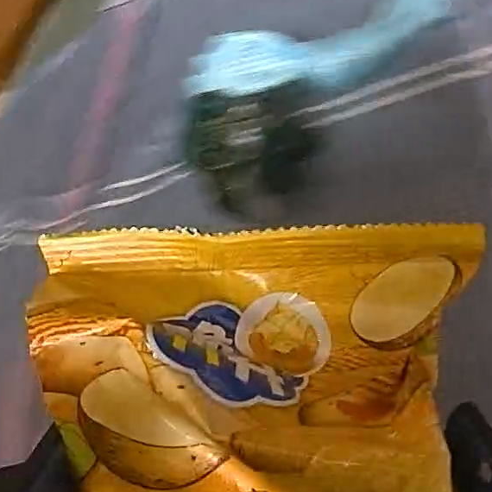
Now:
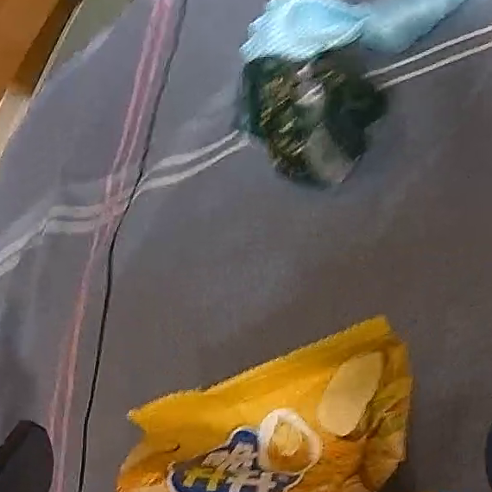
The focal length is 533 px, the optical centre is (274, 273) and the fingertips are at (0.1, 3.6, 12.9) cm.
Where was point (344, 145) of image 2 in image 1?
[275, 184]
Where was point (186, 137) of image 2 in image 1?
[138, 160]
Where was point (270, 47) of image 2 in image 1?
[213, 83]
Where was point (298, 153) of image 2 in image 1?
[234, 188]
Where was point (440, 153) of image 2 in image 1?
[365, 194]
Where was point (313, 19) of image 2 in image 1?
[257, 56]
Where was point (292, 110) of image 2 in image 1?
[227, 150]
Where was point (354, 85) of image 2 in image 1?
[290, 125]
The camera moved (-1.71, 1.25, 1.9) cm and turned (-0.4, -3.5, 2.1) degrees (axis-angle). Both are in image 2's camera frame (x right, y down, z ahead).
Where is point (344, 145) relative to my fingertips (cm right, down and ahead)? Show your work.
Same point in image 1: (275, 184)
Lens distortion: small
Corrected for the turn = (275, 184) rotated by (0.4, 3.5, -2.1) degrees = (304, 179)
Parallax in x = 304 - 344 = -40 px
Pixels from centre = 304 - 274 = 30 px
Depth = (focal length * move right - pixels from centre * move ahead) / parallax = (533 * (-1.71) - 30 * 1.9) / (-40) = (-911.43 - 57) / (-40) = -968.43 / (-40) = 24.2 cm
Right of the camera ~ 3.2 cm
Down from the camera ~ -6.0 cm
From the fingertips = (right, down, depth) - fingertips = (3.2, -6.0, 24.2) - (0.1, 3.6, 12.9) = (3.1, -9.6, 11.3) cm
Is that point where the fingertips would close? no
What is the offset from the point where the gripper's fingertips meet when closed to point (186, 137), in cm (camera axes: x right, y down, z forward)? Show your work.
Same point in image 1: (138, 160)
Lens distortion: small
Corrected for the turn = (138, 160) rotated by (0.4, 3.5, -2.1) degrees = (168, 162)
Parallax in y = 162 - 137 = 25 px
Pixels from centre = 162 - 273 = -111 px
Depth = (focal length * move down - pixels from centre * move ahead) / parallax = (533 * 1.25 - (-111) * 1.9) / 25 = (666.25 - (-210.9)) / 25 = 877.15 / 25 = 35.1 cm
Right of the camera ~ -6.0 cm
Down from the camera ~ -9.3 cm
From the fingertips = (right, down, depth) - fingertips = (-6.0, -9.3, 35.1) - (0.1, 3.6, 12.9) = (-6.1, -12.9, 22.2) cm
Is that point where the fingertips would close? no
